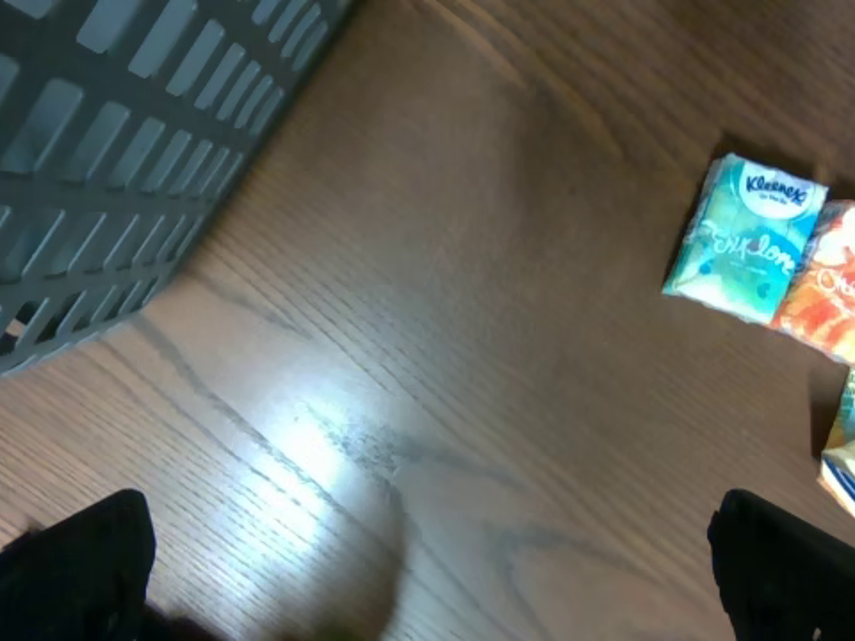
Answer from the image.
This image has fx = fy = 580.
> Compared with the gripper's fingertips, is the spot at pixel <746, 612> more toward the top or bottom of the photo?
bottom
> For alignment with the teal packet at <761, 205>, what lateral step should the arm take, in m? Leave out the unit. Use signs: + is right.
+0.165
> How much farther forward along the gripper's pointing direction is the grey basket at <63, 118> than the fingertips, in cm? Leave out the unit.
8.9
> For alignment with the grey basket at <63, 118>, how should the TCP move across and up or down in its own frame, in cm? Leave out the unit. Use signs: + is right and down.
[-9.5, -5.4]
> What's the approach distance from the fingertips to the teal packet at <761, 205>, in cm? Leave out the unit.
20.8
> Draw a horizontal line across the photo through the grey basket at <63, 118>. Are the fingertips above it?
no
